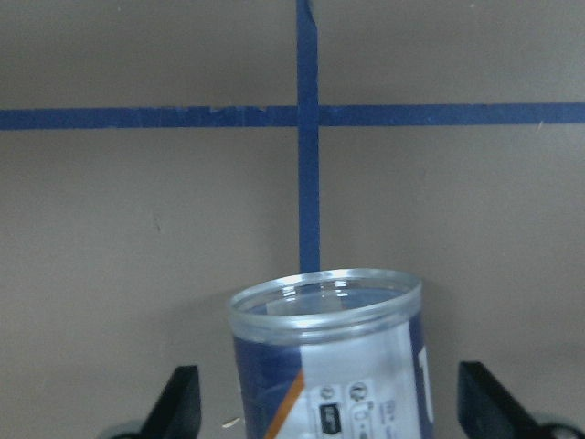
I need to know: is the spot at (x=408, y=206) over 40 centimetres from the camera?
nope
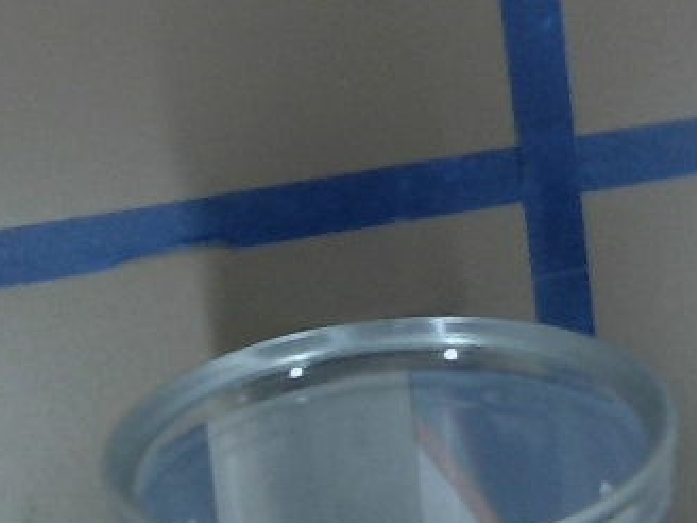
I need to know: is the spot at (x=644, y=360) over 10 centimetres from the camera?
yep
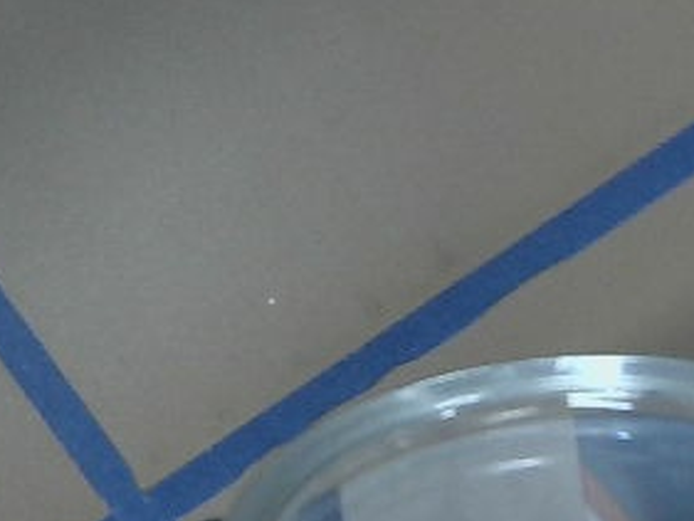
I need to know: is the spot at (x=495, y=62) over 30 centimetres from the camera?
nope
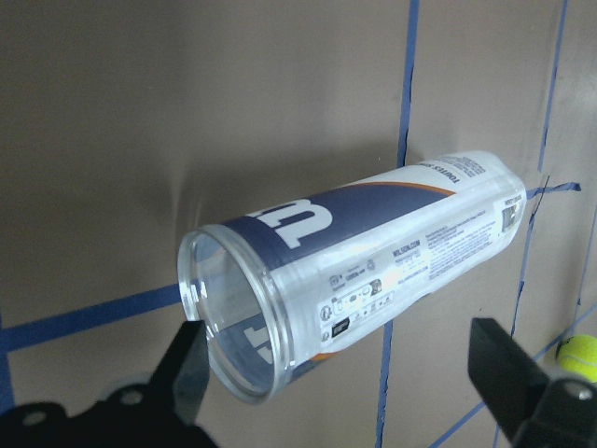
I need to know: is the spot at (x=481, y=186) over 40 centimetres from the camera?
nope
